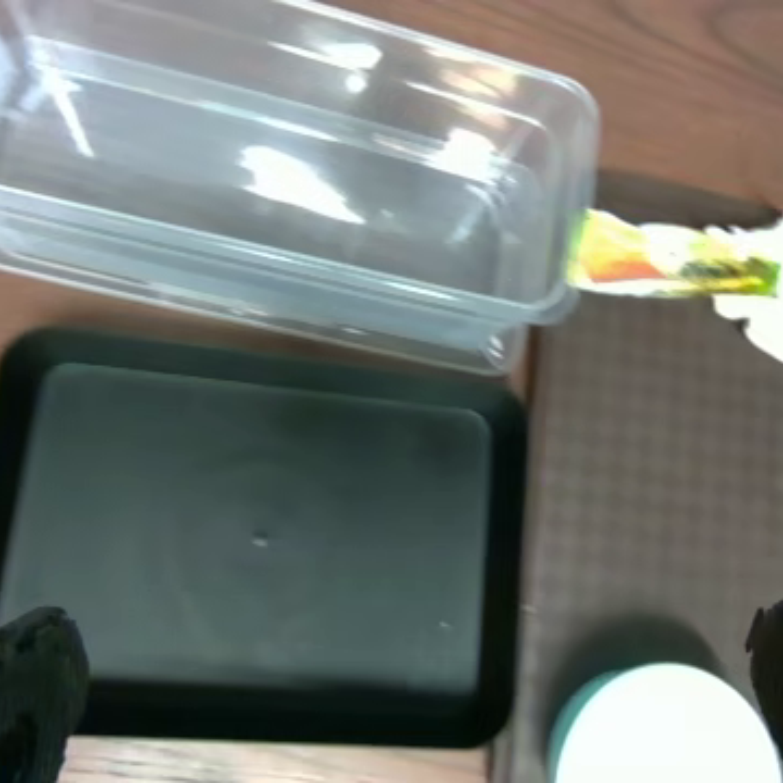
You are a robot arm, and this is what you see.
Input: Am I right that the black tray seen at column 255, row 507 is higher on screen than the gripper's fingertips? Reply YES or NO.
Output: YES
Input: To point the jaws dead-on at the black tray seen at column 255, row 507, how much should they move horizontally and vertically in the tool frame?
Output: 8.4 cm left, then 15.1 cm down
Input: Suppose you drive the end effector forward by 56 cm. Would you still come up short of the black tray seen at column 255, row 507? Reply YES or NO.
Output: NO
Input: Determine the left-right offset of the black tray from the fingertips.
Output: 8.4 cm left
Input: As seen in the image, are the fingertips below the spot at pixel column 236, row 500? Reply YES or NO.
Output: YES
